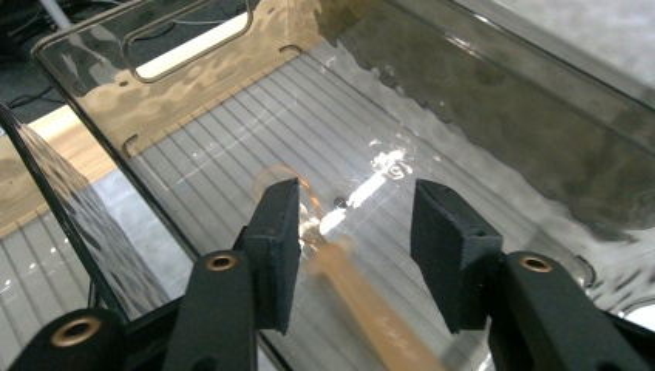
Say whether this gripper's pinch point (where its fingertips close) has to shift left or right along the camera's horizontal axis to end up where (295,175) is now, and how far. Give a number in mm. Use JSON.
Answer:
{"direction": "left", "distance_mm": 29}

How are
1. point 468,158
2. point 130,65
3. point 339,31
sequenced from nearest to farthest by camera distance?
point 130,65 → point 468,158 → point 339,31

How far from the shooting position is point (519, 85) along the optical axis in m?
0.16

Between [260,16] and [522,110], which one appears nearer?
[522,110]

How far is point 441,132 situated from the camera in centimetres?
22.1

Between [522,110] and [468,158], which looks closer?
[522,110]

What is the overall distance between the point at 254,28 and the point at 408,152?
13.7cm

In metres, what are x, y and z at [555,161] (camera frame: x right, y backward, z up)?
(0.120, -0.175, 0.013)

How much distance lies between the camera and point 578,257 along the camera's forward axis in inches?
7.41

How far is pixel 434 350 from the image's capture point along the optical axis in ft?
0.53

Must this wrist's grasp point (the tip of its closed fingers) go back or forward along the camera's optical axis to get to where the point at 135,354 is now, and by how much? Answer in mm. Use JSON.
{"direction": "back", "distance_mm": 53}

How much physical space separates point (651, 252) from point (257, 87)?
0.791 ft

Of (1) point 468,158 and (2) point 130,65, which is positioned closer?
(2) point 130,65

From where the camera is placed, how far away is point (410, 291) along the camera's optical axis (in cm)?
17.6

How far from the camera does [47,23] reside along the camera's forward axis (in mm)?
1221

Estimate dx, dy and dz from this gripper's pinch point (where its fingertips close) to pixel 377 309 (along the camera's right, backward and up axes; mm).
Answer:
(16, -54, -55)

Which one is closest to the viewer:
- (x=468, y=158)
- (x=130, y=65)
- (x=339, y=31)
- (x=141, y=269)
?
(x=141, y=269)

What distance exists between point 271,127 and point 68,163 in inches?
4.67

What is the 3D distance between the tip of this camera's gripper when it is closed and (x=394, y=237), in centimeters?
8.4

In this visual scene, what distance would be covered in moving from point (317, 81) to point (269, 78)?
35mm

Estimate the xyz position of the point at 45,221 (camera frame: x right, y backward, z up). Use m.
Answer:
(-0.158, -0.186, -0.020)

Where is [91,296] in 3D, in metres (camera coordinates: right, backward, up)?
(-0.118, -0.167, -0.055)

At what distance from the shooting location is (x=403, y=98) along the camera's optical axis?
0.23 m

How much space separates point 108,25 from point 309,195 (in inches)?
5.31

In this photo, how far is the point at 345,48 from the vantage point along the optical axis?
0.817ft

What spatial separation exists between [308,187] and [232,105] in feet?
0.27

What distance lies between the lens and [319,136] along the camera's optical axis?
0.22 m
